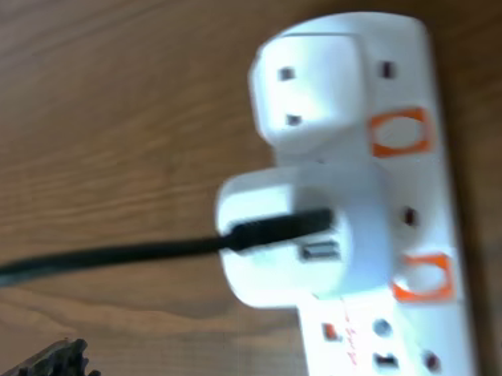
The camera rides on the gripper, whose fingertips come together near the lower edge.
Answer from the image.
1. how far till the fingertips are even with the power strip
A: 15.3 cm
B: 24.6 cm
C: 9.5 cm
C
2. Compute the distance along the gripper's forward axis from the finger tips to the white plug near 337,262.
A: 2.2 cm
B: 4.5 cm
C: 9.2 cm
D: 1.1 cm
B
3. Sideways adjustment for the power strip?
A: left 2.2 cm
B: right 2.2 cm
B
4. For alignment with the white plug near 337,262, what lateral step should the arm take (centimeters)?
right 1.7 cm
